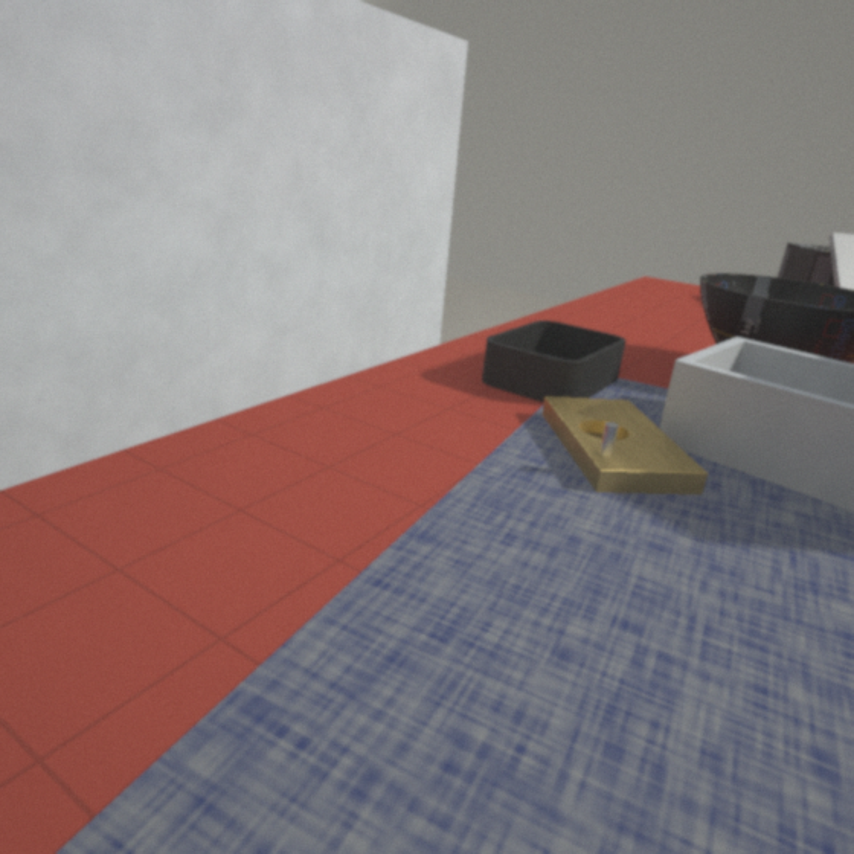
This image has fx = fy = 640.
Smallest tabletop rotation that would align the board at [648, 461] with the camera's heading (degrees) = 8
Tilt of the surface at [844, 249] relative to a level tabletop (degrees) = 45
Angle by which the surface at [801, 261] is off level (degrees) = 90
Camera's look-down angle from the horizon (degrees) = 23
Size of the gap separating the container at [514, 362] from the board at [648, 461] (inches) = 0.5
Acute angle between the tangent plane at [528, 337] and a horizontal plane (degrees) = 90
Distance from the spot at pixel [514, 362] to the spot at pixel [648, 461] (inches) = 4.8
